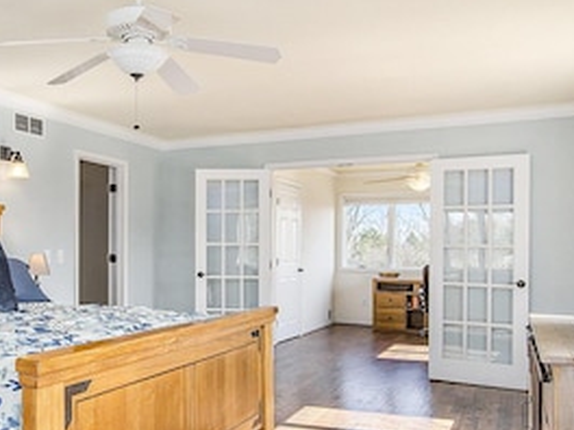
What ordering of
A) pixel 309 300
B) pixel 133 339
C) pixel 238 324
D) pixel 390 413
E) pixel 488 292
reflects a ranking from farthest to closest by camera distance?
pixel 309 300 → pixel 488 292 → pixel 390 413 → pixel 238 324 → pixel 133 339

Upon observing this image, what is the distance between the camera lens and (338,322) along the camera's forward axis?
33.7 ft

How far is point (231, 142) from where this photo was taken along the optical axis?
731 cm

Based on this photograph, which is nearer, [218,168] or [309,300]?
[218,168]

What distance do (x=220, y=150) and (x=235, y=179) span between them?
1.51ft

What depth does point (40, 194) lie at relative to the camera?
17.7 ft

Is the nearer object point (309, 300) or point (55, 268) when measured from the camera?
point (55, 268)

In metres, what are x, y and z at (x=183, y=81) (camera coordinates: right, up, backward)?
(-0.54, 0.68, -3.45)

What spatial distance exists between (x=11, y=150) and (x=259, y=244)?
2879mm

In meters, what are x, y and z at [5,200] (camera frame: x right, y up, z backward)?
(-2.22, 0.13, -4.99)

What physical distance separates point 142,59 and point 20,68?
1.81 meters

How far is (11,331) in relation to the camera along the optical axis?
283cm

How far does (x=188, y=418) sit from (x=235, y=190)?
4411 mm

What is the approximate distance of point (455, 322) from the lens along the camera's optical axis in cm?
640

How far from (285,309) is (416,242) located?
2721mm

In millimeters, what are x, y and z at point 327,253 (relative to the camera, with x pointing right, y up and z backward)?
(521, -573, -10041)

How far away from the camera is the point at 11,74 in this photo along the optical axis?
4.50 meters

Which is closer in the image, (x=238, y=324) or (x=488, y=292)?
(x=238, y=324)

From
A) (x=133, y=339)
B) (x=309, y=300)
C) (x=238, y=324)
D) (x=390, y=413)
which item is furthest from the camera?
(x=309, y=300)

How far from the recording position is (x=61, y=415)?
194 cm

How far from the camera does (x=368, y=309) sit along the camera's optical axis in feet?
33.6

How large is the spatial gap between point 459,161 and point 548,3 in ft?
8.74

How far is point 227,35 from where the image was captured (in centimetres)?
395
